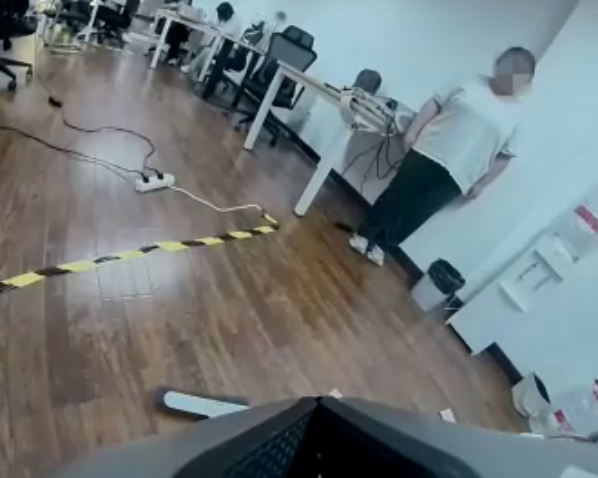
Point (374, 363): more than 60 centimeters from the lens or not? yes
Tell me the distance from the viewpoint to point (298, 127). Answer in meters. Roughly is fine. ~3.19 meters
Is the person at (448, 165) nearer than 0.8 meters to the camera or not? no
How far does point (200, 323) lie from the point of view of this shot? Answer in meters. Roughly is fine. ~0.83 meters
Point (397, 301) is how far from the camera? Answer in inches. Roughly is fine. ~61 inches
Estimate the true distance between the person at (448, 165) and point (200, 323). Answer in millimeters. ~1438 millimeters
